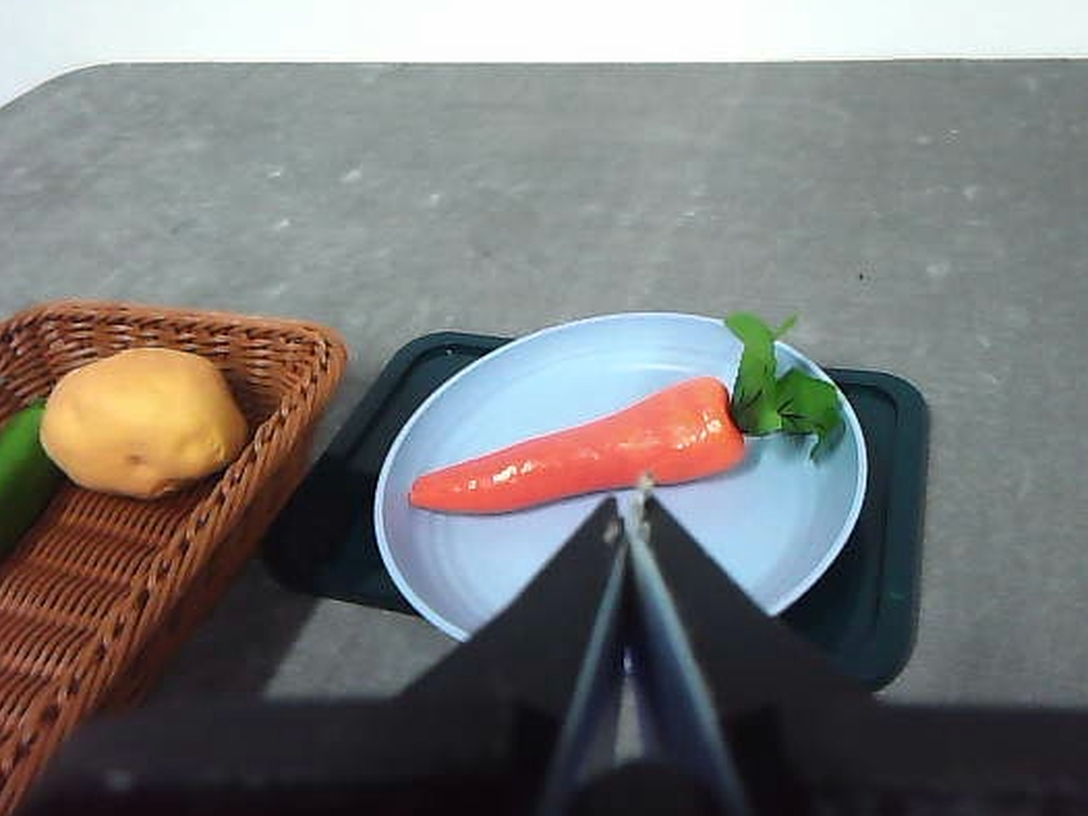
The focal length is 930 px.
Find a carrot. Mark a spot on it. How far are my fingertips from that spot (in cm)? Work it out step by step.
Where the fingertips would meet: at (635, 565), depth: about 12.3 cm
Carrot: at (579, 452), depth: about 37.9 cm
Ahead = object depth - fingertip depth = 37.9 - 12.3 = 25.6 cm
Right of the fingertips: about -2.1 cm
Down from the fingertips: about 1.6 cm
Straight-line distance = sqrt(ahead^2 + right^2 + down^2) = sqrt(25.6^2 + (-2.1)^2 + 1.6^2) = 25.7 cm
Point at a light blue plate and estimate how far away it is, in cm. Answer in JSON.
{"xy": [780, 512], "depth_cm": 37.6}
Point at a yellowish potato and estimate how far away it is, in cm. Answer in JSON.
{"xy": [141, 421], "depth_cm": 38.2}
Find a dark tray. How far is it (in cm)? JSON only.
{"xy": [894, 562], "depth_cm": 35.3}
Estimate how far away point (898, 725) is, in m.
0.056
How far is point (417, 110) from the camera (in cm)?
75.2
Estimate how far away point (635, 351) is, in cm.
44.7
